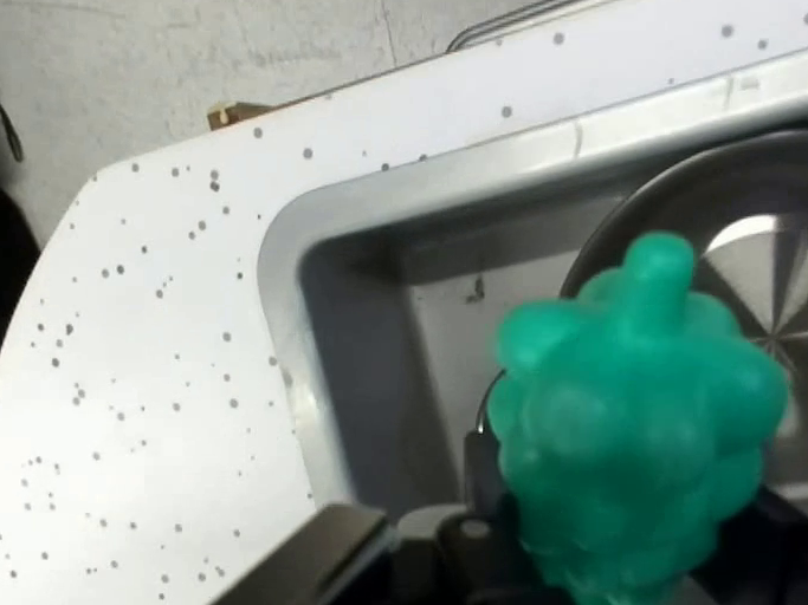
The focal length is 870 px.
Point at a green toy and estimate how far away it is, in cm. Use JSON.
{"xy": [639, 399], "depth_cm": 12.6}
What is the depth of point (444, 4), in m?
0.801
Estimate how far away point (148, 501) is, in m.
0.302
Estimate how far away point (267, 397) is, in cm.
27.8
